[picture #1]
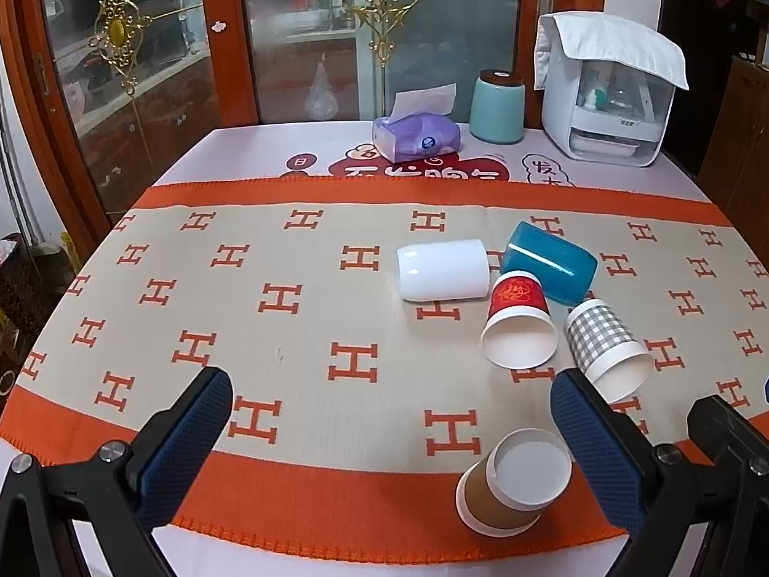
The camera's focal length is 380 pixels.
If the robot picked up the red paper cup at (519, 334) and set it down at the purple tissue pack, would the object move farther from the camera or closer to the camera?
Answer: farther
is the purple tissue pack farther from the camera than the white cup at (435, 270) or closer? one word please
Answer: farther
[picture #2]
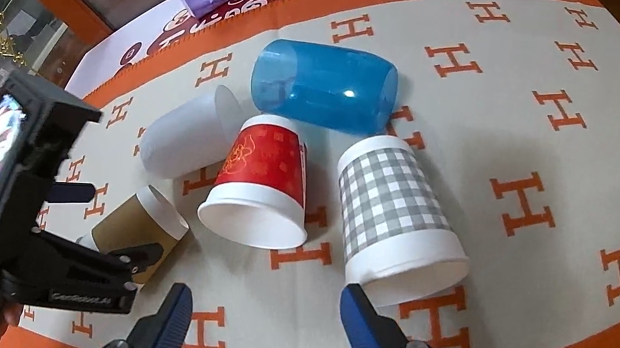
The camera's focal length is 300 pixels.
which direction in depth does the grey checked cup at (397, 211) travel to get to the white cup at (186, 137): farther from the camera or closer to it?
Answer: farther
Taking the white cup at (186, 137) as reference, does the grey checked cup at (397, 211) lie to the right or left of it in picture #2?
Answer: right
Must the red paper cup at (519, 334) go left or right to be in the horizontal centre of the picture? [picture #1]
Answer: left
